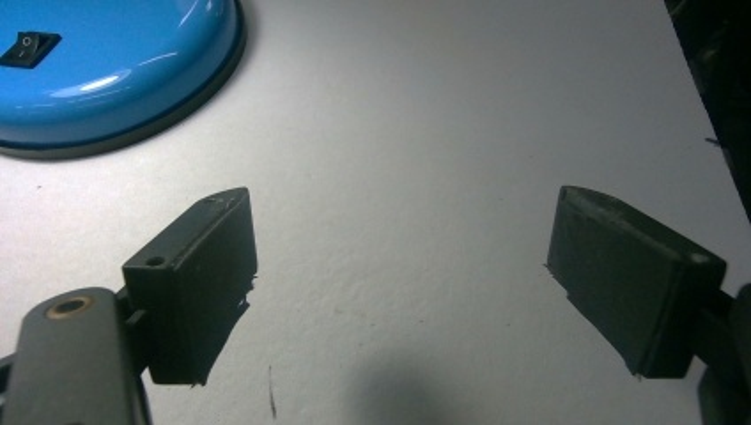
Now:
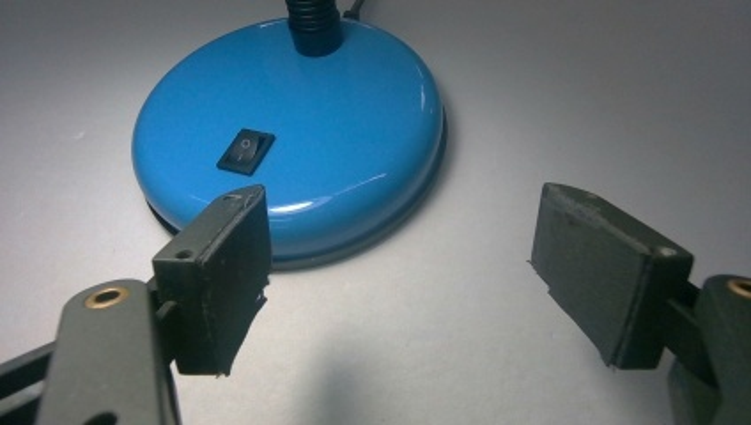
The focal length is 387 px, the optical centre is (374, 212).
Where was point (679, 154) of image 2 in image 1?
[445, 30]
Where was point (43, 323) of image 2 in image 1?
out of view
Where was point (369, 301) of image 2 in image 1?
[158, 168]
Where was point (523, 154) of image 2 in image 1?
[313, 43]
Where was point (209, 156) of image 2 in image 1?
out of view
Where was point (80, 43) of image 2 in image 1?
out of view
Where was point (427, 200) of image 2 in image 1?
[222, 87]
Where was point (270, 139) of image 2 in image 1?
[54, 38]
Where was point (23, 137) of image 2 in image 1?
out of view
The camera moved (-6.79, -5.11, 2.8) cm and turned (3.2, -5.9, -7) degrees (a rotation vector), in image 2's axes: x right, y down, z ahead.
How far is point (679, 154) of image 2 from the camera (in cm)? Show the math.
In image 1: (445, 30)
Lens distortion: small
Corrected for the turn = (445, 30) rotated by (-3.2, 5.9, 7) degrees = (505, 64)
Disparity in x = 505 − 679 = -174 px
Pixels from centre = 505 − 374 = 131 px
Depth = (focal length × move right − pixels from centre × move ahead) ÷ disparity = (387 × (-6.79) − 131 × 2.8) ÷ (-174) = (-2627.73 − 366.8) ÷ (-174) = -2994.53 ÷ (-174) = 17.2 cm
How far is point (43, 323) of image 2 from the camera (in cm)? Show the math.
In image 1: out of view, so can't triangulate
Depth ≈ 13.9 cm
